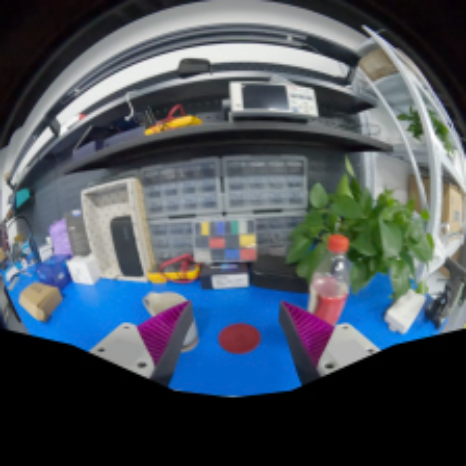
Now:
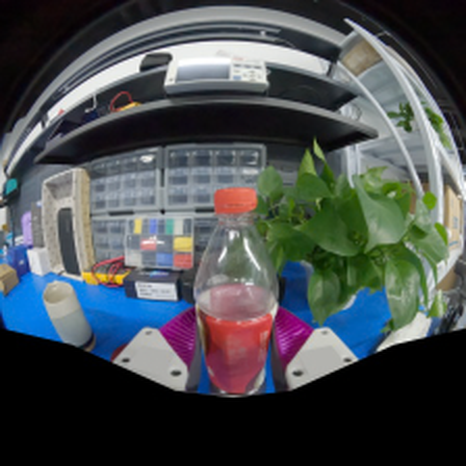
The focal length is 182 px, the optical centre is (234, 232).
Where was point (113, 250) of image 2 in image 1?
[174, 249]
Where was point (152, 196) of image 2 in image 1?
[214, 201]
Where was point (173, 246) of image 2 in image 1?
[239, 243]
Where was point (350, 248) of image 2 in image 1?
[372, 250]
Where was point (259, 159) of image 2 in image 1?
[301, 168]
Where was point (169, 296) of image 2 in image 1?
[241, 283]
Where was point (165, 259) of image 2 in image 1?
[232, 253]
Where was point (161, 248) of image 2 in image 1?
[229, 245]
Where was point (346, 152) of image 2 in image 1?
[364, 154]
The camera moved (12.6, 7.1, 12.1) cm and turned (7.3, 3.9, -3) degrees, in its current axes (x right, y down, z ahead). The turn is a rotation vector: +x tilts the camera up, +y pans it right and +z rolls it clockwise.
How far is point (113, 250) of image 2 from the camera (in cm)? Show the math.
In image 1: (174, 249)
Lens distortion: too large to triangulate
Depth by eye ~ 49.3 cm
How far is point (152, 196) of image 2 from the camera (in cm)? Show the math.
In image 1: (214, 201)
Lens distortion: too large to triangulate
Depth by eye ~ 46.9 cm
